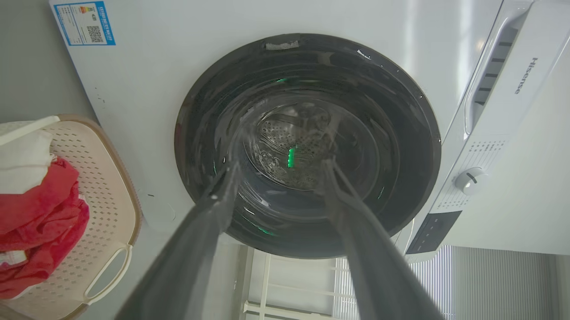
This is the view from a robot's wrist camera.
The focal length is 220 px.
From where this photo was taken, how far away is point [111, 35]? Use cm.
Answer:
Approx. 38.0 cm.
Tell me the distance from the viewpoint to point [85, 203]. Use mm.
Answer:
Approx. 441 mm.
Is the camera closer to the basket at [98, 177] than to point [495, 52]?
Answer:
Nope.
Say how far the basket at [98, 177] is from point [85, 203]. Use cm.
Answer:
Approx. 7.6 cm.
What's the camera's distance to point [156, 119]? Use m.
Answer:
Approx. 0.463 m.
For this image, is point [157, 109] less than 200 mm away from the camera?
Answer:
Nope.
